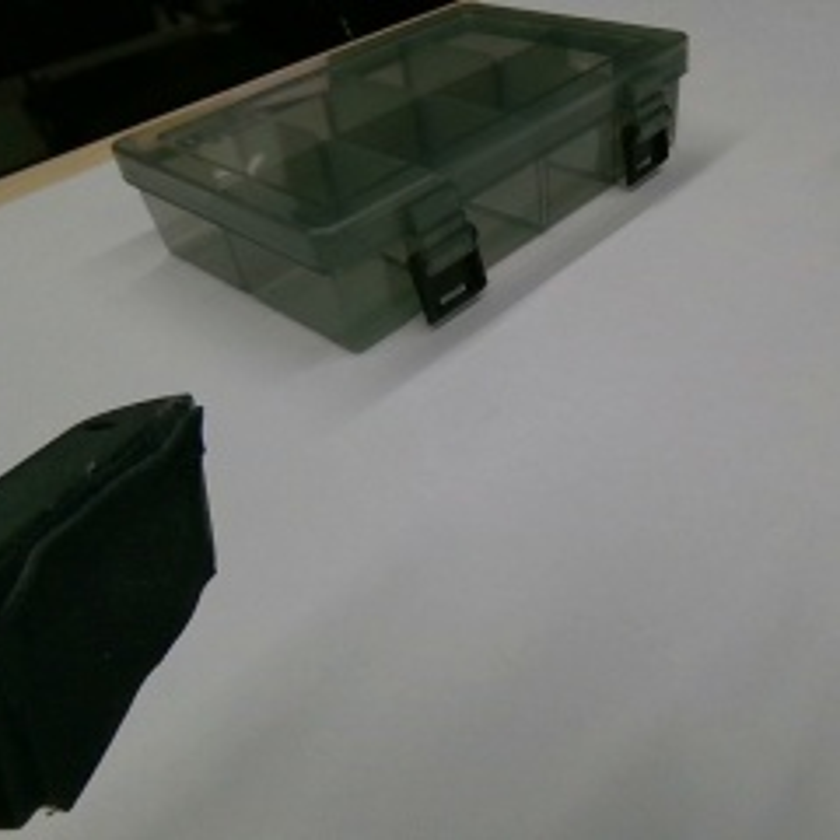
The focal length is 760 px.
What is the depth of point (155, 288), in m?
0.29
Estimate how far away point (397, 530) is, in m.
0.19
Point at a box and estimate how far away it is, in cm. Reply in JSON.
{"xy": [330, 159], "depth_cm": 27.5}
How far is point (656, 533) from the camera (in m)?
0.19
